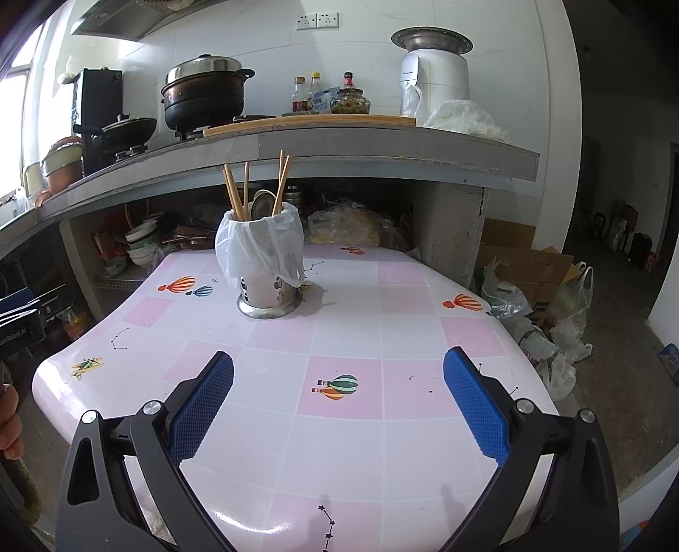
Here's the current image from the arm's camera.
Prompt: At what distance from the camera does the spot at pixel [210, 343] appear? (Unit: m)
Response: Estimated at 0.360 metres.

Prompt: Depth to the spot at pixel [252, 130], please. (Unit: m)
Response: The camera is 0.434 metres from the spot at pixel [252, 130].

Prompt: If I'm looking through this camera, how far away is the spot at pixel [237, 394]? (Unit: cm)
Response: Maybe 28.3 centimetres.

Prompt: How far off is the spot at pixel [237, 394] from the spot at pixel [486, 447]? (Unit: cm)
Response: My estimate is 29.2 centimetres.

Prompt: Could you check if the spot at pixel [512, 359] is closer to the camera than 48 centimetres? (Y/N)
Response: Y

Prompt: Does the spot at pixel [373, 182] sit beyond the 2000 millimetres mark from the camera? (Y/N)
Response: N

